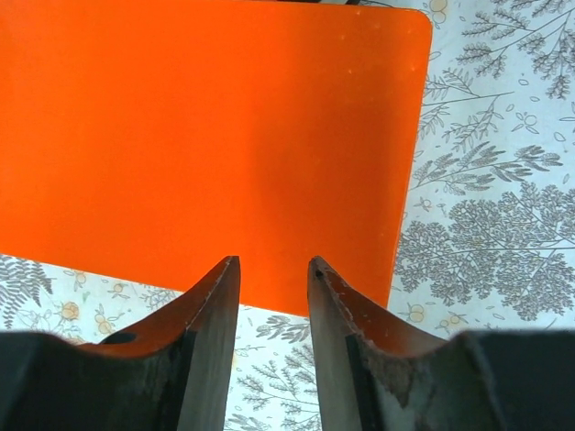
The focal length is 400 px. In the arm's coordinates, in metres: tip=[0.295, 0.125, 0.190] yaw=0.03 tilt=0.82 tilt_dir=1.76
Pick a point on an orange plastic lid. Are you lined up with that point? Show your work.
Orange plastic lid: at (201, 121)
Spot straight below the gripper: (303, 232)
Offset right in the picture ≈ -0.069 m
Offset up in the picture ≈ 0.075 m
Picture right, in the arm's axes = (cos(yaw), sin(yaw)) = (cos(0.03), sin(0.03)) = (1.000, 0.030)
Picture up, in the arm's axes = (-sin(yaw), cos(yaw)) = (-0.030, 1.000)
Move = offset right × picture right + offset up × picture up = -0.069 × (1.000, 0.030) + 0.075 × (-0.030, 1.000) = (-0.071, 0.073) m
Goal = tip + move = (0.295, 0.125) + (-0.071, 0.073) = (0.224, 0.198) m
Distance to move = √((-0.071)² + 0.073²) = 0.102 m
Lined up (within 0.02 m)? 0.102 ≥ 0.02, so no
